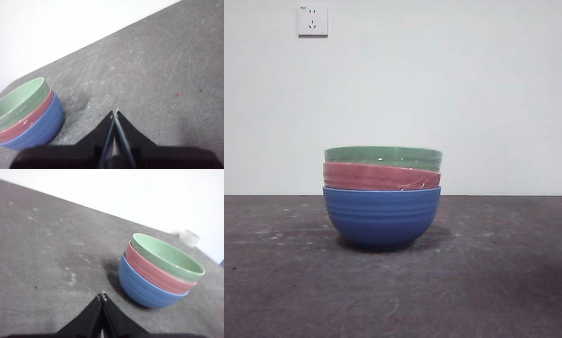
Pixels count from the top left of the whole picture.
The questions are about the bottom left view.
Align with the green bowl at [167, 256]: left or right? Answer: right
What distance is the red bowl at [153, 273] from the robot's fingertips, in mm? A rough figure will do. Spell it out. Answer: one hundred eighty-one millimetres
From the tips of the fingers, how far forward along the approach axis is the green bowl at [167, 256], in mm? A rough figure will do. Spell it out. Answer: two hundred eighty-two millimetres
